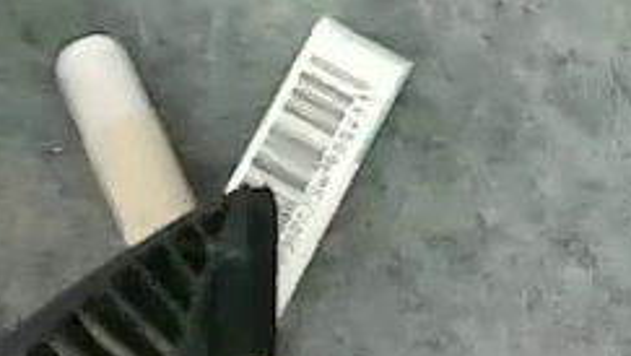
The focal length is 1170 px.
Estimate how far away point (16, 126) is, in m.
0.202
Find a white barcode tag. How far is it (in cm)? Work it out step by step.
Position in the image: (315, 123)
Edges: (253, 138), (347, 188)
Span in pixels = sqrt((347 - 253)^2 + (188 - 138)^2) = 106 px
Actual span ≈ 1.6 cm
Distance from the camera = focal length * actual span / span in pixels = 1170 * 1.6 / 106 = 17.7 cm
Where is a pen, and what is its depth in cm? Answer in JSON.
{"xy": [149, 167], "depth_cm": 18.8}
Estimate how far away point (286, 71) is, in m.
0.192
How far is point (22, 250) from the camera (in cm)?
20.2
